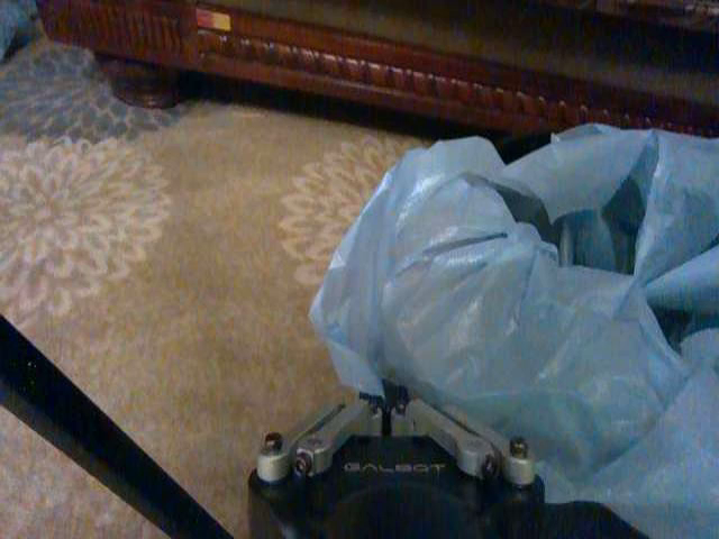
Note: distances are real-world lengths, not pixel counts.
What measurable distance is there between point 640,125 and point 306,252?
63.9 cm

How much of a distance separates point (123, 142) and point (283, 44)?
1.026 ft

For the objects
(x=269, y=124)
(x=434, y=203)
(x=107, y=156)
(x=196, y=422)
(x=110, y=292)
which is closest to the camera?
(x=434, y=203)

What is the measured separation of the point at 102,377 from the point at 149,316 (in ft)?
0.24

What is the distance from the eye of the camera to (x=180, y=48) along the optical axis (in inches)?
24.98

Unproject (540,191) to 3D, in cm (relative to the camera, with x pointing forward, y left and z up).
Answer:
(21.7, -10.4, 3.6)

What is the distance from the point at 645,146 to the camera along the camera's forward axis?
0.22 m

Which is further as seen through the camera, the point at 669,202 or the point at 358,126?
the point at 358,126

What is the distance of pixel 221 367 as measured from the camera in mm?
429

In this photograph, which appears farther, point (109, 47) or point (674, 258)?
point (109, 47)

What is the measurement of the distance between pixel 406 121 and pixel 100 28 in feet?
1.91

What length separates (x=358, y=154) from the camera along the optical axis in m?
0.72

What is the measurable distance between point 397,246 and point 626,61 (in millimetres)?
678

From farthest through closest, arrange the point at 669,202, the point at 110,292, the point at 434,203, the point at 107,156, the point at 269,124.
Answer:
the point at 269,124, the point at 107,156, the point at 110,292, the point at 669,202, the point at 434,203

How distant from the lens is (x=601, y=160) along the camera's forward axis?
22.2cm

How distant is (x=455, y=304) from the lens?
0.525 ft

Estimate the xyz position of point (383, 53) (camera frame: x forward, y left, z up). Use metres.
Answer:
(0.633, -0.031, 0.285)

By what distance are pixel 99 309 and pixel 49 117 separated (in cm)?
39.7

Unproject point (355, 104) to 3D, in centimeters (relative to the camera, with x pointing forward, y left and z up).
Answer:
(82.8, 2.3, 28.5)

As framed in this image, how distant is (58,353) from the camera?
1.341ft

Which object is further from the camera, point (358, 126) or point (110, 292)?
point (358, 126)

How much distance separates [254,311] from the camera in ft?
1.57

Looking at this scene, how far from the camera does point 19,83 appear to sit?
0.70 meters
